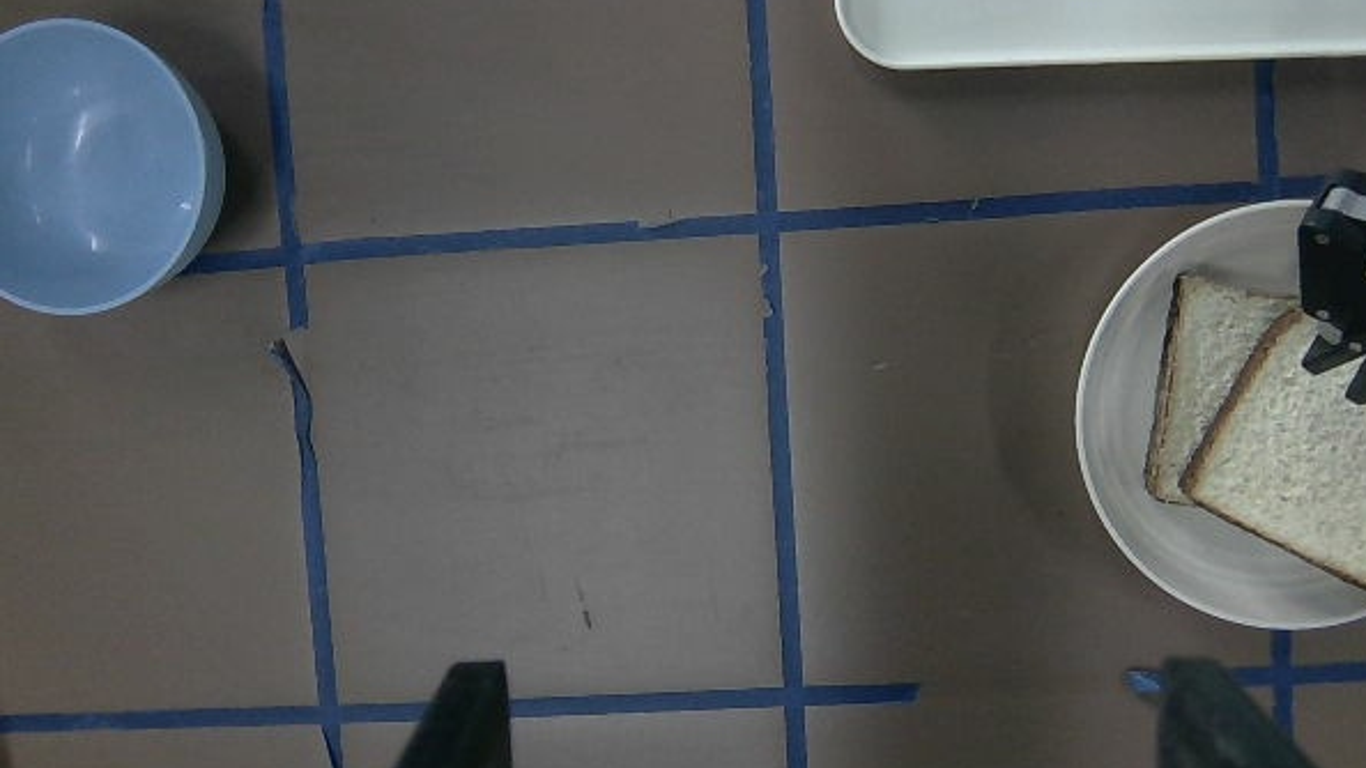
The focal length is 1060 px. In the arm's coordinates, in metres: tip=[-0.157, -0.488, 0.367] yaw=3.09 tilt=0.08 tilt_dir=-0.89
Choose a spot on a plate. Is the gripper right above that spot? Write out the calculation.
Plate: pixel (1203, 559)
Spot straight below the gripper: (806, 383)
Gap right in the image ~ 0.194 m
Gap up in the image ~ -0.087 m
Image right, in the arm's axes = (cos(yaw), sin(yaw)) = (cos(3.09), sin(3.09)) = (-0.999, 0.052)
Image up, in the arm's axes = (-sin(yaw), cos(yaw)) = (-0.052, -0.999)
Move = gap right * image right + gap up * image up = 0.194 * (-0.999, 0.052) + (-0.087) * (-0.052, -0.999) = (-0.189, 0.097) m
New position = tip + move = (-0.157, -0.488) + (-0.189, 0.097) = (-0.346, -0.391) m
Length of the move = sqrt((-0.189)**2 + 0.097**2) = 0.212 m
Lined up (within 0.02 m)? 0.212 >= 0.02, so no
